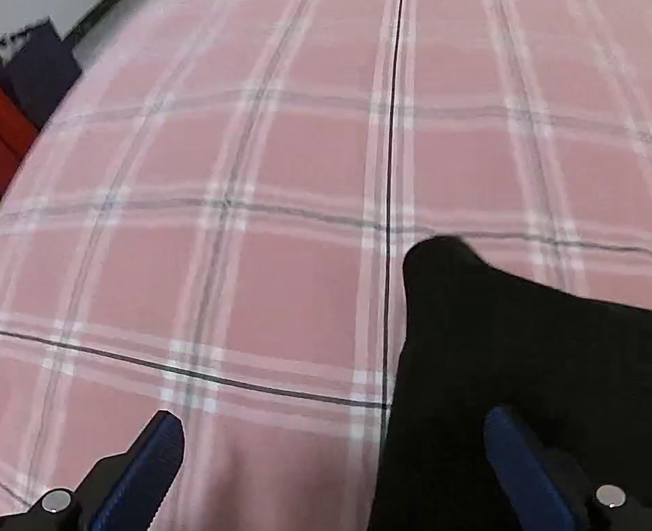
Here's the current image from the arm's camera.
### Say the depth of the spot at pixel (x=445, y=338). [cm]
16.3cm

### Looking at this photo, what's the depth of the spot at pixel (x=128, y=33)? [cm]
37.7cm

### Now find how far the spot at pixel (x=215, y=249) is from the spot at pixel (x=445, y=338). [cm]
12.0cm

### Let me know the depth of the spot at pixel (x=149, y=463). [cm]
9.4cm

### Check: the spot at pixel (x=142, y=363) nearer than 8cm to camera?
Nope

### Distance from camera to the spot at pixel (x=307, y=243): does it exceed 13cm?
Yep

